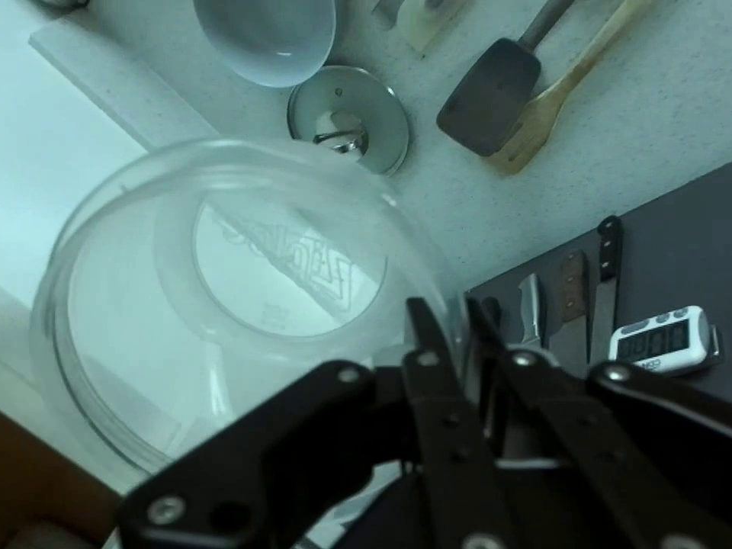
Pixel column 430, row 498 vs pixel column 606, row 277, which is nearer the lens? Reply in plain English.
In this photo, of pixel column 430, row 498 and pixel column 606, row 277, the one closer to the camera is pixel column 430, row 498.
How far does the camera sit from pixel column 456, row 151? Reply in plain English.
The distance from the camera to pixel column 456, row 151 is 71.5 cm.
Report the depth value at pixel column 390, row 151. Reply in plain English.
The range from the camera to pixel column 390, row 151 is 73.2 cm.
